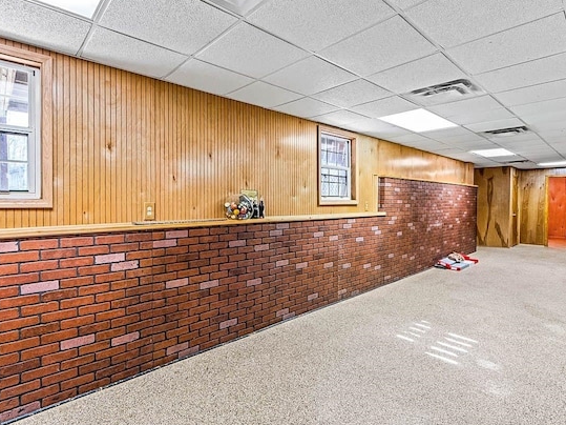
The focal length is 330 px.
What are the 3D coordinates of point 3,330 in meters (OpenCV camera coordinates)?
(-1.90, 0.80, 2.13)

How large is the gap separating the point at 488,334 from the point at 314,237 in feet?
7.37

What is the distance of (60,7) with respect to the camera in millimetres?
1939

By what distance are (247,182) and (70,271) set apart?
6.66 ft

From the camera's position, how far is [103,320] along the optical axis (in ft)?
8.44

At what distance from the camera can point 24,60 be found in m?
2.35

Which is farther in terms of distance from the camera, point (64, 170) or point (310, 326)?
point (310, 326)

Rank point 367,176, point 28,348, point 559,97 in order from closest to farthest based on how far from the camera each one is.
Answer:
point 28,348 → point 559,97 → point 367,176

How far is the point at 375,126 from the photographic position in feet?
16.4

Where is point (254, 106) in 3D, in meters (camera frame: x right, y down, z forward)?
(-0.34, -1.26, 3.91)

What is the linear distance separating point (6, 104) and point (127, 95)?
88 cm

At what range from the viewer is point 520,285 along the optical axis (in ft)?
19.2

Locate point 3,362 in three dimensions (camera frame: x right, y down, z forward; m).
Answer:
(-1.90, 1.02, 2.14)

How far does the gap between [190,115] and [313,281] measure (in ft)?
8.57

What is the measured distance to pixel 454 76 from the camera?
307 centimetres

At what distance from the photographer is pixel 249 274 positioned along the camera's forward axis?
3.64 m

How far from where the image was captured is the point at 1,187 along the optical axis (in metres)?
2.35

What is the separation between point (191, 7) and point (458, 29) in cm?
176

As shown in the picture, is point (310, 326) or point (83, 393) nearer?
point (83, 393)

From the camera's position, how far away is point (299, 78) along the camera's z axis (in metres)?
3.11

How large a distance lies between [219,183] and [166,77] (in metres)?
1.16

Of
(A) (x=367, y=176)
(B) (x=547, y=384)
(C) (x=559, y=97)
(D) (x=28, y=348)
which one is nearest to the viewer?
(D) (x=28, y=348)

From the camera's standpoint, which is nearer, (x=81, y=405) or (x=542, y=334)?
(x=81, y=405)
